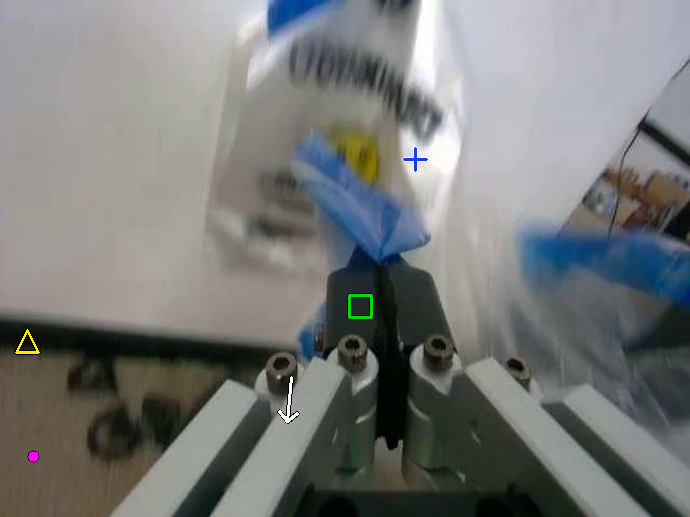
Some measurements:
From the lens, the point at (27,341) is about 0.488 metres away.
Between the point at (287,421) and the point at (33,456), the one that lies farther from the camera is the point at (33,456).
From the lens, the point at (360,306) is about 0.106 metres away.
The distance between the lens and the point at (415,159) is 0.425 metres.
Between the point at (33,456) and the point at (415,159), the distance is 0.549 metres.
